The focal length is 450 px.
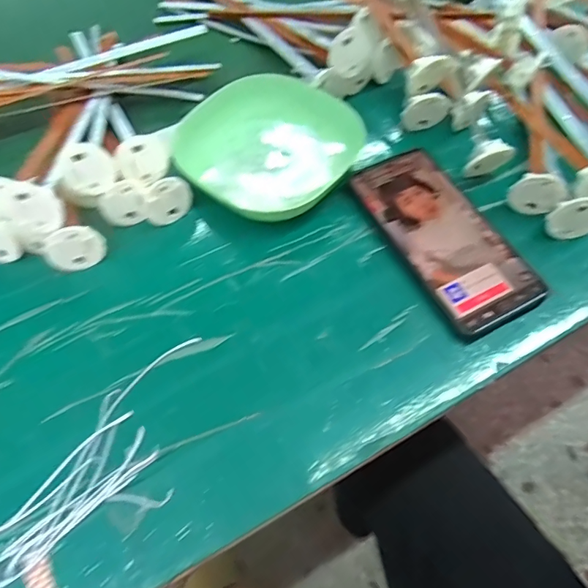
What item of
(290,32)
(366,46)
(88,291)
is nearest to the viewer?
(88,291)

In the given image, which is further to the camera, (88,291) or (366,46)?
(366,46)

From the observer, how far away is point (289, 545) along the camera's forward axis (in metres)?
0.890

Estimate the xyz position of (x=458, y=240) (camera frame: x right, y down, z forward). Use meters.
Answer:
(0.124, -0.041, 0.339)

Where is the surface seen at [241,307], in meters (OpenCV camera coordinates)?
(-0.038, 0.010, 0.321)

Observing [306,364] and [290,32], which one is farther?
[290,32]

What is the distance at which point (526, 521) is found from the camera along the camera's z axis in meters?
0.486

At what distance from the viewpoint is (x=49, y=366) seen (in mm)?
307

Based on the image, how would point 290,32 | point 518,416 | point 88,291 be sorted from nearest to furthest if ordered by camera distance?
1. point 88,291
2. point 290,32
3. point 518,416

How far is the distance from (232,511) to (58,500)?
0.331 feet

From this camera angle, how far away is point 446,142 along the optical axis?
40.7cm

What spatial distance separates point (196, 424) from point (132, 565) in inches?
3.24

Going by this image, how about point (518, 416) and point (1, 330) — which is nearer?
point (1, 330)

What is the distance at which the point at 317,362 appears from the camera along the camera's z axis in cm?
30.6

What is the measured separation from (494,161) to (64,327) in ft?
1.166

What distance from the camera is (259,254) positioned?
35.1 cm

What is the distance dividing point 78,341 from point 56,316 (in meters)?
0.031

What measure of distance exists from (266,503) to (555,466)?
94.4 cm

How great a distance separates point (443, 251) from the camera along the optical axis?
334 millimetres

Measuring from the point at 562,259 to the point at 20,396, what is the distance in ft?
1.328

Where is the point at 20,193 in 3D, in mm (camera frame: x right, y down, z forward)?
(-182, -67, 299)

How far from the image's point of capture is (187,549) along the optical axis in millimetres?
253

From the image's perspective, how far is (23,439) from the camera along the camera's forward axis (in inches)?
11.11
